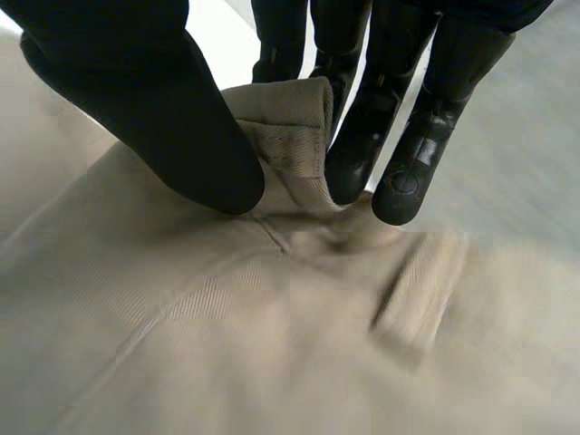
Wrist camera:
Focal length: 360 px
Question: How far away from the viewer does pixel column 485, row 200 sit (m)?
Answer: About 0.648 m

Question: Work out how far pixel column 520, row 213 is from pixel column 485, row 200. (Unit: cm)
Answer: About 6.2 cm

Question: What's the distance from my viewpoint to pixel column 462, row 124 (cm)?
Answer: About 72.9 cm

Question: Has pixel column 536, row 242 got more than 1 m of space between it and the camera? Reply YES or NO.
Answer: NO

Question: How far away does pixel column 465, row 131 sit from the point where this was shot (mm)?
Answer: About 720 mm

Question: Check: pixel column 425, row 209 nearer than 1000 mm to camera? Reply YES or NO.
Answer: YES

